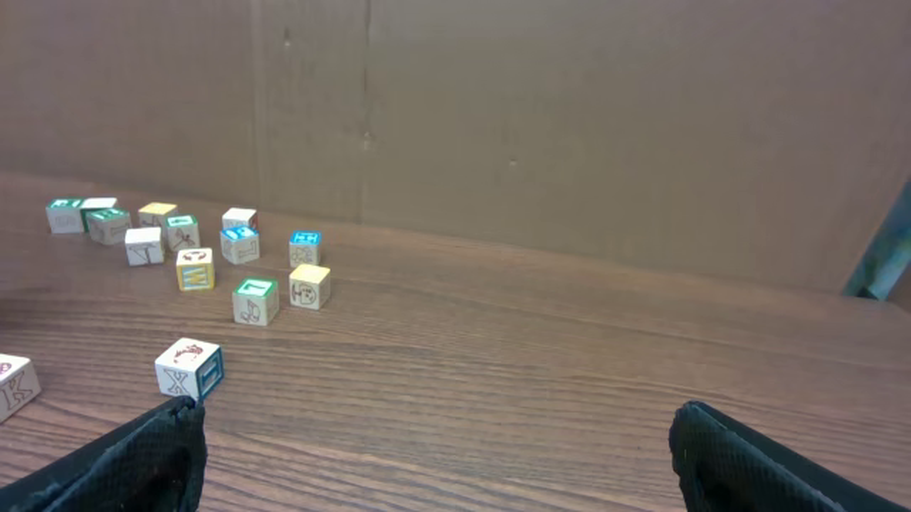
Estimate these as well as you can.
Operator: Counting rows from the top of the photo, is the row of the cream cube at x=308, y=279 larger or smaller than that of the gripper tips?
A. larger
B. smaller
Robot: B
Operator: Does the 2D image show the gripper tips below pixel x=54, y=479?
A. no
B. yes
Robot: A
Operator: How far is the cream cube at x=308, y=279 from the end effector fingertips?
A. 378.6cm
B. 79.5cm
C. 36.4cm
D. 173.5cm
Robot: C
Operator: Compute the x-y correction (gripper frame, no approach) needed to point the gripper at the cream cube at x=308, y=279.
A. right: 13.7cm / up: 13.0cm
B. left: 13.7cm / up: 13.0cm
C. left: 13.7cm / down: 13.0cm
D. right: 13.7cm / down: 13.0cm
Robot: C
